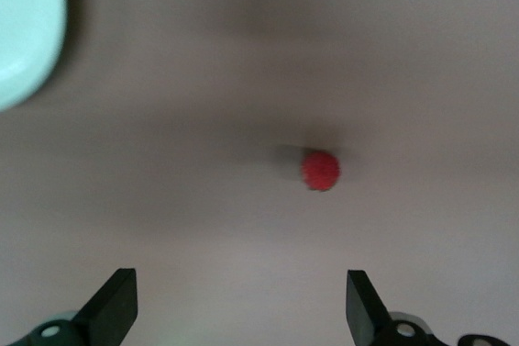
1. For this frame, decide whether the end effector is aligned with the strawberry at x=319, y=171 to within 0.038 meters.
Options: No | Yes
No
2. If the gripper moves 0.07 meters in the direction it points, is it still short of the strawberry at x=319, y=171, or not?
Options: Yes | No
Yes
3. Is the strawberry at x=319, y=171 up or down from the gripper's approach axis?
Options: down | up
up
